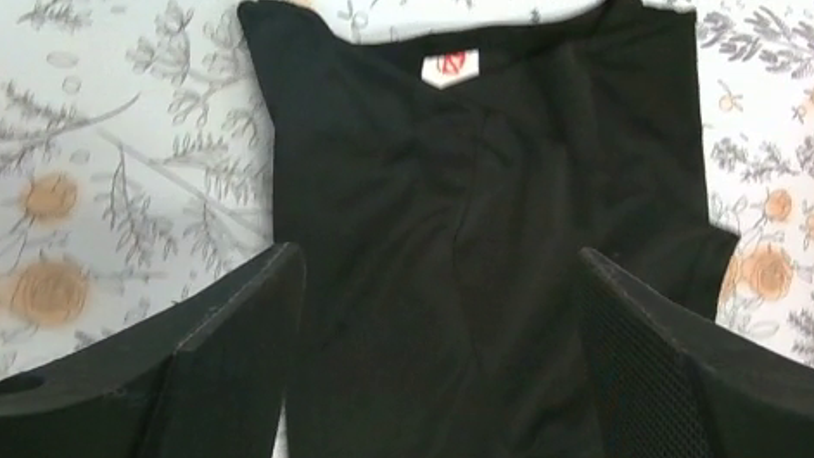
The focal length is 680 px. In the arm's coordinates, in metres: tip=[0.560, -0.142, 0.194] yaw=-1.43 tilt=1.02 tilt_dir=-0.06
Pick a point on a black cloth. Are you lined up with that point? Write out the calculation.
Black cloth: at (443, 208)
Going straight down, the gripper lands at: (323, 255)
Gap right in the image ≈ 0.056 m
Gap up in the image ≈ 0.022 m
Image right, in the arm's axes = (cos(yaw), sin(yaw)) = (cos(-1.43), sin(-1.43)) = (0.140, -0.990)
Image up, in the arm's axes = (-sin(yaw), cos(yaw)) = (0.990, 0.140)
Move = gap right × image right + gap up × image up = 0.056 × (0.140, -0.990) + 0.022 × (0.990, 0.140) = (0.030, -0.052) m
Target = tip + move = (0.560, -0.142) + (0.030, -0.052) = (0.590, -0.194) m
Distance to move = √(0.030² + (-0.052)²) = 0.060 m
Lined up (within 0.02 m)? 0.060 ≥ 0.02, so no
